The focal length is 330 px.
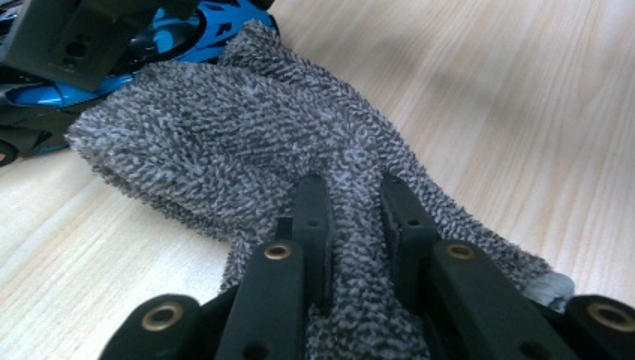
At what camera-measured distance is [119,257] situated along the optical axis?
4.52 inches

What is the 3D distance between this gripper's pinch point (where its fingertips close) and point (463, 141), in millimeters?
72

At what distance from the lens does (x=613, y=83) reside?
17.4cm

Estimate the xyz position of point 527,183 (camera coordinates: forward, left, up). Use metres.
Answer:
(0.142, -0.093, -0.001)

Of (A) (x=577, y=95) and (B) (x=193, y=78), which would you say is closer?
(B) (x=193, y=78)

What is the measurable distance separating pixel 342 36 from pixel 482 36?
0.081 metres

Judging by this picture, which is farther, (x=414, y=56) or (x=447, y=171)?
(x=414, y=56)

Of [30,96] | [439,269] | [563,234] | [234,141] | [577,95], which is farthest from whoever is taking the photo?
[577,95]

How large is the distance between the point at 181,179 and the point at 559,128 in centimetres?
17.2

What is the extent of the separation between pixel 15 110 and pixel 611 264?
9.00 inches

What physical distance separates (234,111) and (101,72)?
55 mm

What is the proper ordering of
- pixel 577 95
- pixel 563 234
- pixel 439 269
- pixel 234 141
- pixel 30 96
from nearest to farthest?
pixel 439 269 < pixel 234 141 < pixel 30 96 < pixel 563 234 < pixel 577 95

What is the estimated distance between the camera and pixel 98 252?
115 millimetres

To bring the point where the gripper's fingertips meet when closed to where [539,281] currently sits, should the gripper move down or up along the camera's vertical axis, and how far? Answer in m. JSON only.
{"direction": "down", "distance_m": 0.021}

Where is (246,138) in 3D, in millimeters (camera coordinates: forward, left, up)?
(85, 19, 11)

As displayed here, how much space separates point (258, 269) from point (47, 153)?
0.398 feet

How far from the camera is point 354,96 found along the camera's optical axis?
0.101 metres

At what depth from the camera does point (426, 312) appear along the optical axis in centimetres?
7.1

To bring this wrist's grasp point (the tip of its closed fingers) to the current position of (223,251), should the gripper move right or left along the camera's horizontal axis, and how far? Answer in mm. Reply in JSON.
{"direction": "left", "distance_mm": 43}

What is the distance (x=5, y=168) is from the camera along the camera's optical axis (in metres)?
0.125

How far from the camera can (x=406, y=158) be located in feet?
0.330

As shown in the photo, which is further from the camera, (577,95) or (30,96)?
(577,95)

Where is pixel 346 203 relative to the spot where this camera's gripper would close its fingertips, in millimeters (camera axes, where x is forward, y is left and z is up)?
(-28, 2, 2)

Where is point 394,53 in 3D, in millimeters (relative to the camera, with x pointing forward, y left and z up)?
(170, -40, 67)

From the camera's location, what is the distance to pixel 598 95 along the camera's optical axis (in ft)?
0.554

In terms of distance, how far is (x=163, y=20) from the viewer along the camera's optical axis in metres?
0.132

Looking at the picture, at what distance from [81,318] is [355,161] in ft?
0.336
